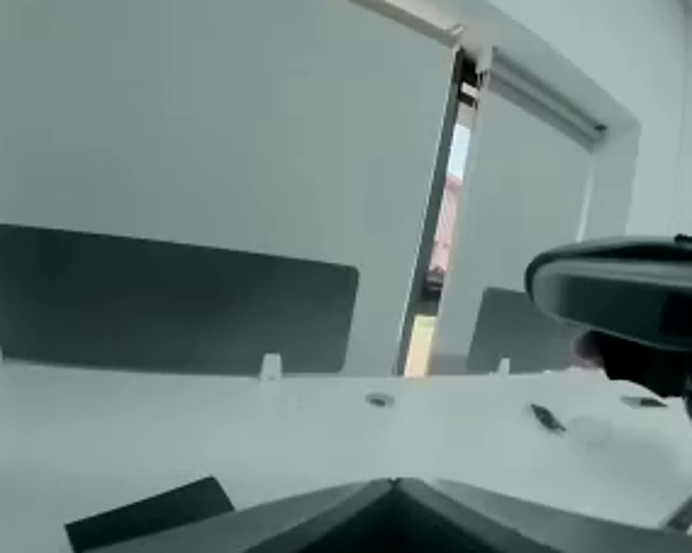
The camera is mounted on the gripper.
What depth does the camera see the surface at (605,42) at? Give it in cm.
112.3
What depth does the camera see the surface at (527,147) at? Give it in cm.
117.2
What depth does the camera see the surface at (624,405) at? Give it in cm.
75.8
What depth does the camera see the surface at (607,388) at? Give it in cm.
89.8
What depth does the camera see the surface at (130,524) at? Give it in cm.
28.1
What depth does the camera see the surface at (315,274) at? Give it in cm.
73.6
